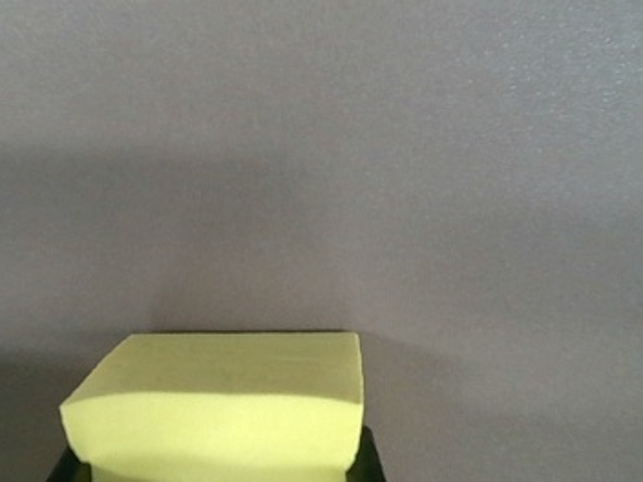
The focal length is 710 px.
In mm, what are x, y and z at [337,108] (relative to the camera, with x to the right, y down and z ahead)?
(4, -35, 186)

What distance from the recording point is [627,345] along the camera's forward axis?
197 mm

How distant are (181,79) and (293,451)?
0.337ft

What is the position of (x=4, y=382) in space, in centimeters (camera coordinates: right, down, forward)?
(-9.1, 4.1, 19.8)

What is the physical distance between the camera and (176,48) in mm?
183

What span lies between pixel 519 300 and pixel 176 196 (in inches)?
3.80

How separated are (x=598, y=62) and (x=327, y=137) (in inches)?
2.83

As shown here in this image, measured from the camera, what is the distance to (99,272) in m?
0.193

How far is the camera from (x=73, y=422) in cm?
13.2

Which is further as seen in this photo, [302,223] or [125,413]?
[302,223]

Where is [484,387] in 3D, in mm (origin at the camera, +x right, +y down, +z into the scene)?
(44, 40, 199)

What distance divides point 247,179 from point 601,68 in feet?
0.316

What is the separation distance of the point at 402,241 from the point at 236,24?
0.073m

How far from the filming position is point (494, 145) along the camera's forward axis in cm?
18.8

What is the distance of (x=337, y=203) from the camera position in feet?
0.624

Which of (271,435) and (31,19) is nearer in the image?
(271,435)

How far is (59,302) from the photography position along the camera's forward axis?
0.637ft

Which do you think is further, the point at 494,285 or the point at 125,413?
the point at 494,285

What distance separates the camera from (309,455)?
0.430 feet

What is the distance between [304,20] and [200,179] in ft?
0.165

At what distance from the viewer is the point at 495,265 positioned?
7.61 inches
